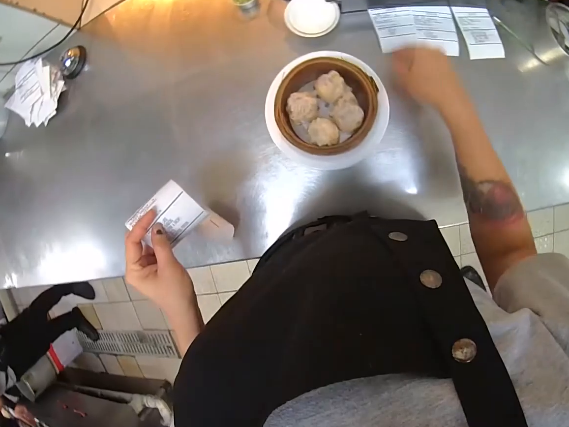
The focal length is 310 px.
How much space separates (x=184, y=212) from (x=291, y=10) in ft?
1.17

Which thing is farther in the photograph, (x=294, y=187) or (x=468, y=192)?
(x=294, y=187)

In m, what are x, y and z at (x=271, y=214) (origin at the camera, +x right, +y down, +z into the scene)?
(-0.023, 0.001, 0.517)

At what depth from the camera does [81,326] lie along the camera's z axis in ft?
5.57

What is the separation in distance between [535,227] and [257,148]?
1443 mm

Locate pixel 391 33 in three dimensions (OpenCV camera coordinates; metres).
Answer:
(0.167, -0.302, 0.416)

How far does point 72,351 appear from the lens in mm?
1668

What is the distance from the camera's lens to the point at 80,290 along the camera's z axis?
64.11 inches

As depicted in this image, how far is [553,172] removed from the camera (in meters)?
0.40

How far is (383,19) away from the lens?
0.42 metres

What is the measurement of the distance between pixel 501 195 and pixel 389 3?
0.37 m

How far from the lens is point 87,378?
1.80m

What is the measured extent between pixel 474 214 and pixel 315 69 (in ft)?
0.96

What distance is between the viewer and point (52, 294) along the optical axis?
1.47 metres

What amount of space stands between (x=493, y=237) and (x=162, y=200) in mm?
390

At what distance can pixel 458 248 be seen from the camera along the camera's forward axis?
49.7 cm

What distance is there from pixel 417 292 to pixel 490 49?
0.49m

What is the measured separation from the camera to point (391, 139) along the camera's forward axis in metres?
0.54

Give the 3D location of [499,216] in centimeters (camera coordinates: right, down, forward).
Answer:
(24.4, 0.2, 28.4)
